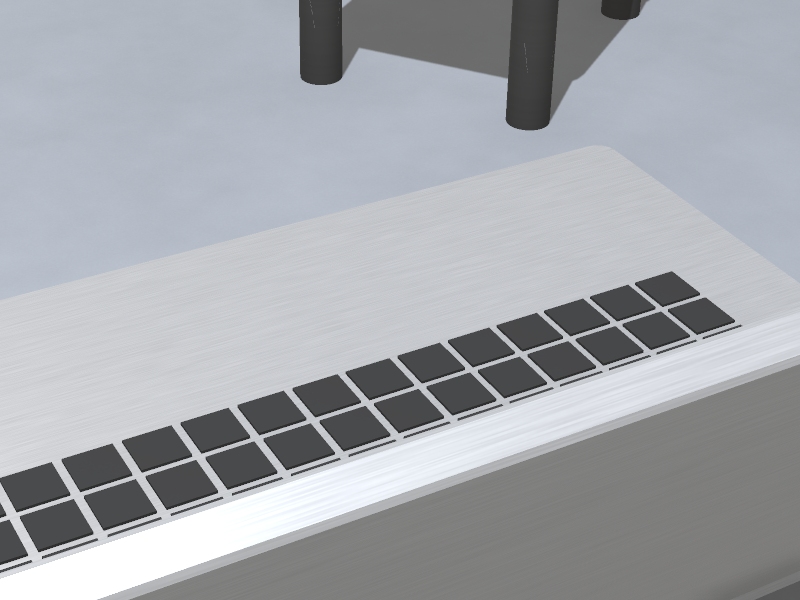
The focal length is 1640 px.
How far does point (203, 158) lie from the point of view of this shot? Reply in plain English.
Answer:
Close to 67.1 centimeters.
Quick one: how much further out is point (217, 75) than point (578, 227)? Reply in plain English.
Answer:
That's about 13.0 centimeters.
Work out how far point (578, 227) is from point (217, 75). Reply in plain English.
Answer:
Best guess: 21.0 centimeters.
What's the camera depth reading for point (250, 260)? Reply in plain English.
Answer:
It's roughly 58.3 centimeters from the lens.
